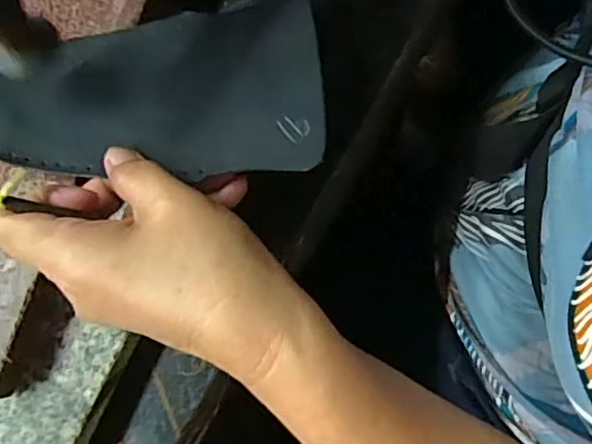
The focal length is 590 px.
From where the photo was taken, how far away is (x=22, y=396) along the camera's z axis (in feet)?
0.983

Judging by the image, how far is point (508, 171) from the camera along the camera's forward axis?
0.356 meters

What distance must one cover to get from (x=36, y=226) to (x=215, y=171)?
0.076 meters

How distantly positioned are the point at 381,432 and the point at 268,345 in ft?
0.187

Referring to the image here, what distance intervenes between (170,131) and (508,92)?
229 mm

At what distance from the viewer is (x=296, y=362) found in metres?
0.228

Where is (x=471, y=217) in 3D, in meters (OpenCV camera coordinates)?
(0.121, -0.003, 0.395)

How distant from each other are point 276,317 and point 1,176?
162 mm

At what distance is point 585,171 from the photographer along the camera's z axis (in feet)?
0.883

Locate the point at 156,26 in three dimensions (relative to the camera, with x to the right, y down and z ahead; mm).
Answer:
(-67, -97, 301)

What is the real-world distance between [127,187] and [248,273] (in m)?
0.067

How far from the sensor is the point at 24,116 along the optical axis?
288 mm

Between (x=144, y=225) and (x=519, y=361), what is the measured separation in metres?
0.248

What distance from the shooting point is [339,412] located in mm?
228

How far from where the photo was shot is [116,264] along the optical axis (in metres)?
0.227

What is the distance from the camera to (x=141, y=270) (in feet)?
0.744

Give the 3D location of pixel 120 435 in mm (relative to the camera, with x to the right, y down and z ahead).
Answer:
(-86, 107, 311)

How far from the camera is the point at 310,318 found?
233mm
